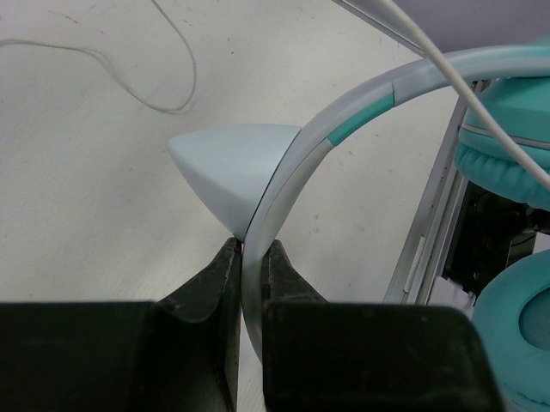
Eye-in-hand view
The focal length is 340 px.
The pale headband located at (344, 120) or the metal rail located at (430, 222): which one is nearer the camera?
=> The pale headband
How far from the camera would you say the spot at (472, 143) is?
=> Roughly 11.1 cm
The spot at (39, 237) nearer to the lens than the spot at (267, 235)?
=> Nope
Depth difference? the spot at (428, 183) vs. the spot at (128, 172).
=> Roughly 9.0 cm
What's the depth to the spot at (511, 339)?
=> Roughly 15.5 cm
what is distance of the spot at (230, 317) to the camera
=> Roughly 8.1 cm
